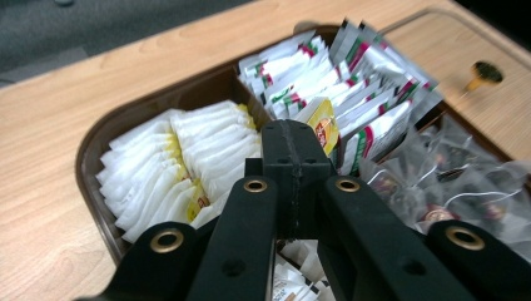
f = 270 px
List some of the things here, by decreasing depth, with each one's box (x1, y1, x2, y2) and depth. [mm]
brass knob: [465, 61, 503, 92], 291 mm
brown plastic tray: [75, 25, 511, 265], 217 mm
white paper packet: [339, 102, 411, 176], 192 mm

